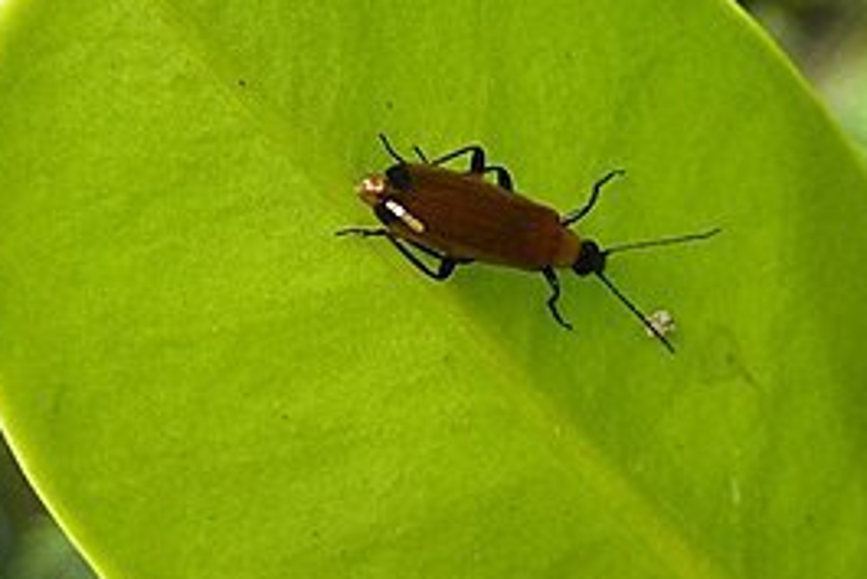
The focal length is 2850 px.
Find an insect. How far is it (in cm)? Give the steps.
Location: (492, 224)
Edges: (358, 184), (672, 322)
Apparent size = sqrt((672 - 358)^2 + (322 - 184)^2) = 343 px
Physical size ≈ 1.7 cm
Distance = focal length * physical size / apparent size = 2850 * 1.7 / 343 = 14.1 cm
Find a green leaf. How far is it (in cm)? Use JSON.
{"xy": [456, 413], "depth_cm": 13.7}
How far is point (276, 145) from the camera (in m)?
0.133
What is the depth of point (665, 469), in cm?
14.2
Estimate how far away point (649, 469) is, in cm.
14.2
